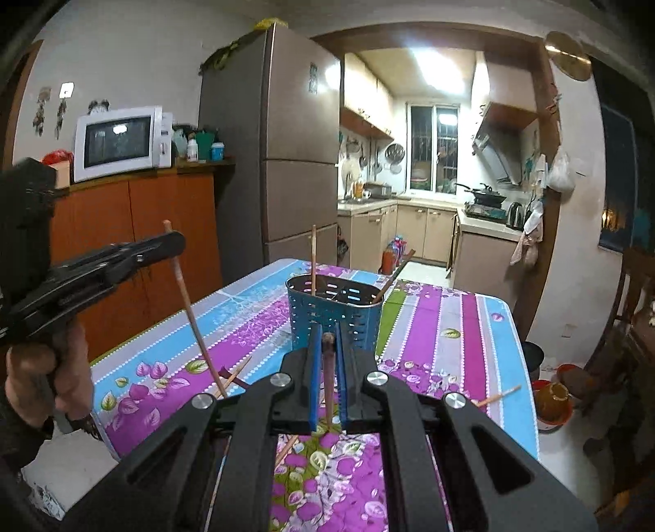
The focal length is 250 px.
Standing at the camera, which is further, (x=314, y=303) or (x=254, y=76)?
(x=254, y=76)

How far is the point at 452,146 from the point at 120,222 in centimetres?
373.5

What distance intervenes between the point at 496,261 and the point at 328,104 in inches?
56.40

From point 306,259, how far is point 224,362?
91.4 cm

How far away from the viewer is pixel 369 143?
322.5cm

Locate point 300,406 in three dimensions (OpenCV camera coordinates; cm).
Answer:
(-0.8, 4.0, 6.7)

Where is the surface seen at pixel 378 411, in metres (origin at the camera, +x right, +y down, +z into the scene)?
(0.015, 0.042, 0.065)

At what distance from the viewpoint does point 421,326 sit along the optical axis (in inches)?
20.28

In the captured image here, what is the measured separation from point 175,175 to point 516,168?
2.44 m

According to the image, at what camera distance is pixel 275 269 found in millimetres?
825

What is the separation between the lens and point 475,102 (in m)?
1.80

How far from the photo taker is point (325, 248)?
1415mm

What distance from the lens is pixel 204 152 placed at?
0.90 metres

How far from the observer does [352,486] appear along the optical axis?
0.674ft

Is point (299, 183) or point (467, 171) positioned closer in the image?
point (299, 183)

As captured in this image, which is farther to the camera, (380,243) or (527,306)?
(380,243)

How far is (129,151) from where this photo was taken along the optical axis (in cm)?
59.9

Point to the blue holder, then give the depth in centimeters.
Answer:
(334, 313), 34.4 centimeters
